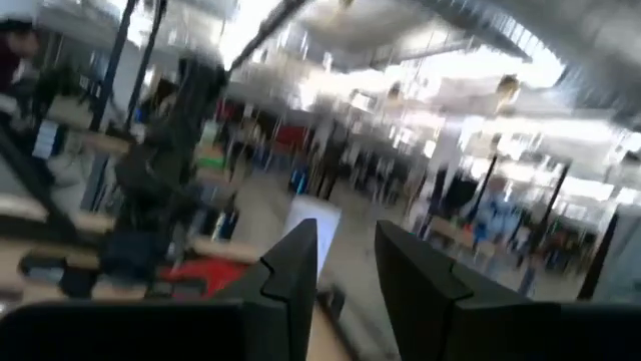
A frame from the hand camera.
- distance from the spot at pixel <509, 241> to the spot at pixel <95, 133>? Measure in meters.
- About 3.892 m
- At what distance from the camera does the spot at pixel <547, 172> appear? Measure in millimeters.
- About 3745 mm
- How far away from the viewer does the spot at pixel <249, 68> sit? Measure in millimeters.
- About 4438 mm
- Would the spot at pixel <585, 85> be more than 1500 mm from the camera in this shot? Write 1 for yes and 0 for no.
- 1
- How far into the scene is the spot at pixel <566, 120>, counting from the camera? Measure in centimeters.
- About 370.6 cm
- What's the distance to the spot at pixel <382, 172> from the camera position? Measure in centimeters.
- About 461.4 cm
